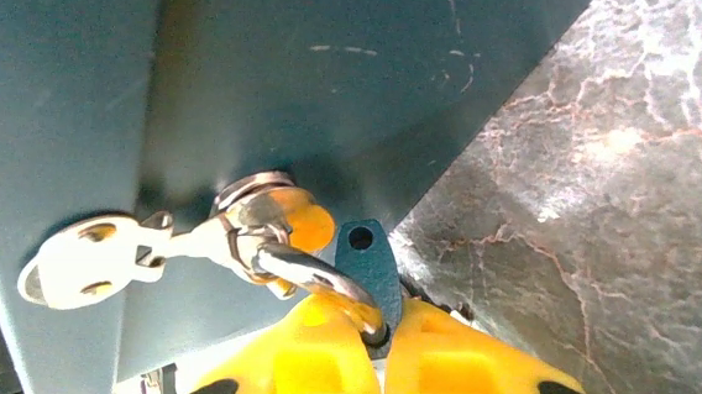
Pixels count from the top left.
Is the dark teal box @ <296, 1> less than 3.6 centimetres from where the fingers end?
nope
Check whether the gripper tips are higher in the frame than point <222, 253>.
nope
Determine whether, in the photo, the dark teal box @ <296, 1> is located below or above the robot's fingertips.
above
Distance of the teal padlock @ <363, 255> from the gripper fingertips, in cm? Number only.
1.7
